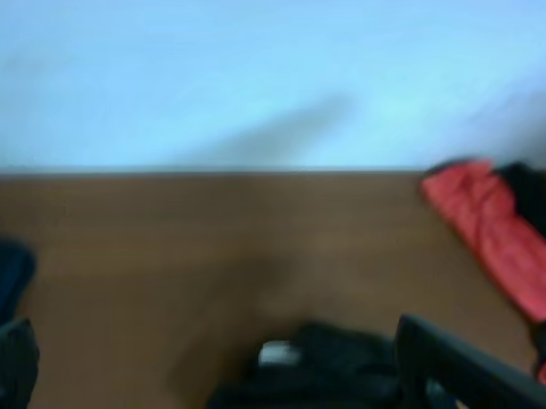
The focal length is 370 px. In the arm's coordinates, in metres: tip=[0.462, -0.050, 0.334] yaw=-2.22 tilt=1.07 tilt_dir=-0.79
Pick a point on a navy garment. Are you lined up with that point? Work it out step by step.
Navy garment: pixel (8, 256)
Spot straight below the gripper: below the picture
Error right in the picture ≈ -0.152 m
Error up in the picture ≈ 0.148 m
Picture right, in the arm's axes = (cos(yaw), sin(yaw)) = (cos(-2.22), sin(-2.22)) = (-0.605, -0.797)
Picture up, in the arm's axes = (-sin(yaw), cos(yaw)) = (0.797, -0.605)
Move = error right * picture right + error up * picture up = -0.152 * (-0.605, -0.797) + 0.148 * (0.797, -0.605) = (0.210, 0.032) m
Target = tip + move = (0.462, -0.050) + (0.210, 0.032) = (0.672, -0.018) m
Length of the move = sqrt(0.210^2 + 0.032^2) = 0.212 m
Lined up (within 0.02 m)? 0.212 >= 0.02, so no
